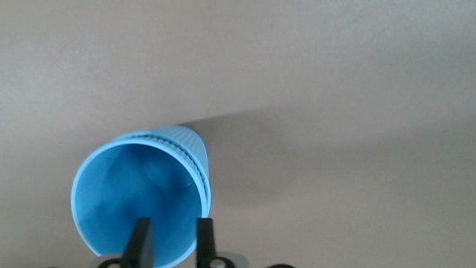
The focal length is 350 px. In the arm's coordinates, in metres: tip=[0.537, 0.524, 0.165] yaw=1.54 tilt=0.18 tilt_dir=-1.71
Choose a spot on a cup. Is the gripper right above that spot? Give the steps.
Cup: at (149, 173)
Where the gripper would land: (214, 158)
Error right in the image: about -0.055 m
Error up in the image: about -0.010 m
Image right, in the arm's axes = (cos(yaw), sin(yaw)) = (cos(1.54), sin(1.54)) = (0.031, 1.000)
Image up, in the arm's axes = (-sin(yaw), cos(yaw)) = (-1.000, 0.031)
Move = error right * image right + error up * image up = -0.055 * (0.031, 1.000) + (-0.010) * (-1.000, 0.031) = (0.008, -0.055) m
Goal = tip + move = (0.537, 0.524) + (0.008, -0.055) = (0.545, 0.469) m
Length of the move = sqrt(0.008^2 + (-0.055)^2) = 0.056 m
Lined up (within 0.02 m)? 0.056 >= 0.02, so no
